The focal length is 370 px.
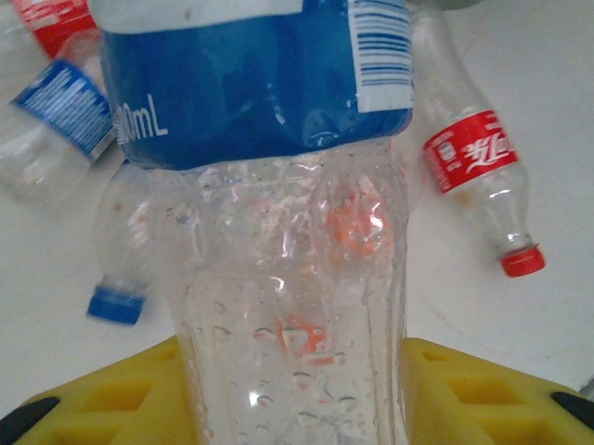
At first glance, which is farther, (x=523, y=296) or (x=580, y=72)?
(x=580, y=72)

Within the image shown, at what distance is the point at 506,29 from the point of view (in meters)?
0.394

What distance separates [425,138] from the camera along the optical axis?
32.1cm

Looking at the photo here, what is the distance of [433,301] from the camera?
0.975 feet

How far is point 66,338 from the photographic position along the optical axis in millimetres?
241

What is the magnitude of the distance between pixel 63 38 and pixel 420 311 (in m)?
0.330

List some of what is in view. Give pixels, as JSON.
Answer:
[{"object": "clear blue-labelled plastic bottle", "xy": [261, 83]}]

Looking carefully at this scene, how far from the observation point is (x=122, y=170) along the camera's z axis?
0.238 meters

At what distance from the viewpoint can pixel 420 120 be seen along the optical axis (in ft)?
1.062

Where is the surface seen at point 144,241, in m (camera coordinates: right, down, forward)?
(-0.095, 0.012, 0.227)

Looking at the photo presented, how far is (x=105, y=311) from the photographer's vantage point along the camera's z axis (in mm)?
213

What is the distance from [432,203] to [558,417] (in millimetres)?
278

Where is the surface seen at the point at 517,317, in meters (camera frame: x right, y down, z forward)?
(0.187, 0.081, 0.308)

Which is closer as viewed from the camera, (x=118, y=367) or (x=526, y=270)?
(x=118, y=367)

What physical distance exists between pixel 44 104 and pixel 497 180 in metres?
0.312

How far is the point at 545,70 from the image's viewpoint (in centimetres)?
39.0

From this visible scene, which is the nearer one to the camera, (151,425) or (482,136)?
(151,425)

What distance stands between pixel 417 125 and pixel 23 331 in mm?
347
